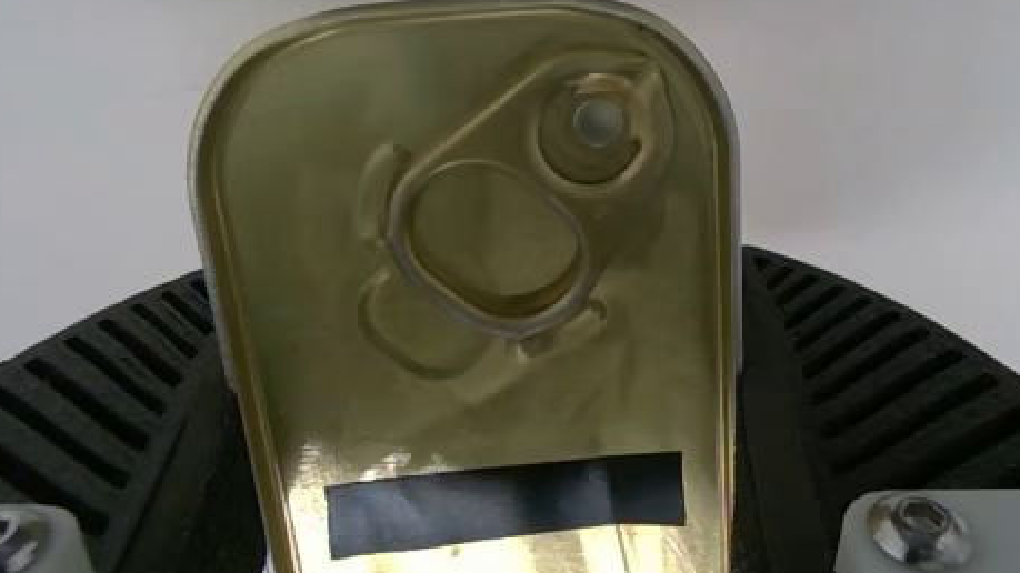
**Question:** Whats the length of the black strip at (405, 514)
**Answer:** 3.8 cm

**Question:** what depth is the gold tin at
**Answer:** 8.9 cm

